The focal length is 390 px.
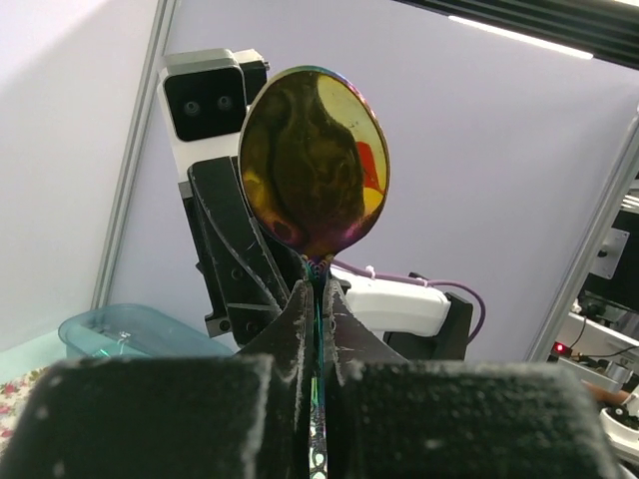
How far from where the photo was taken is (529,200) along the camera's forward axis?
803 mm

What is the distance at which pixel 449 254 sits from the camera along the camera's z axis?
2.774 feet

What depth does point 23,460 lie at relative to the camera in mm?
29

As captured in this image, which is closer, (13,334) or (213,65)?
(213,65)

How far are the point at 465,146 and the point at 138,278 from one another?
85.4 cm

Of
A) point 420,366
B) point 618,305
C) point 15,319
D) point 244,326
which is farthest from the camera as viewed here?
point 618,305

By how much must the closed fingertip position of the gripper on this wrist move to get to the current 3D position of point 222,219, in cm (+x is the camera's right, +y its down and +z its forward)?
(-5.0, -3.0, 5.0)

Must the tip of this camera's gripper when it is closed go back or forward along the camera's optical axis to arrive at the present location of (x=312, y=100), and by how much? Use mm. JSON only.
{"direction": "back", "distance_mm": 50}

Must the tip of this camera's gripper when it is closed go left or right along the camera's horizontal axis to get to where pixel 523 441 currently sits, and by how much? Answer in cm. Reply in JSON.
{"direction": "right", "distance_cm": 1.7}

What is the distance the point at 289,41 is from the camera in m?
0.839

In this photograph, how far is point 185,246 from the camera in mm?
971

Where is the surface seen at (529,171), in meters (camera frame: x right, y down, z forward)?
(0.424, -0.147, 0.795)

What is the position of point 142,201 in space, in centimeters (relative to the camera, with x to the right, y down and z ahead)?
(-45.3, -10.4, 97.4)

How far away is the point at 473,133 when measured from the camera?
0.803m

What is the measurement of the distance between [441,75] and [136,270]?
864 mm

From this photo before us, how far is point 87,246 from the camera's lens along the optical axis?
36.14 inches

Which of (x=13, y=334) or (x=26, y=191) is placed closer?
(x=26, y=191)

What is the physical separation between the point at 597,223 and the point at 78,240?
3.660 feet

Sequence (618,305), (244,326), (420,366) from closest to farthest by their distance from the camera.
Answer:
(420,366) < (244,326) < (618,305)

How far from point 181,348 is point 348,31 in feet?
2.711

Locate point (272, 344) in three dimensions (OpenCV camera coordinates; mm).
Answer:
(-11, 23, 86)

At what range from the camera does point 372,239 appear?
87.0 centimetres

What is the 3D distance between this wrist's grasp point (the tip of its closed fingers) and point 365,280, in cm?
26.1

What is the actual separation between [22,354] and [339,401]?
3.278ft

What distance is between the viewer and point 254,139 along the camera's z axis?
4.31 inches

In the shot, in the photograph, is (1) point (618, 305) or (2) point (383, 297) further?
(1) point (618, 305)

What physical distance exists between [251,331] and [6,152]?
0.692m
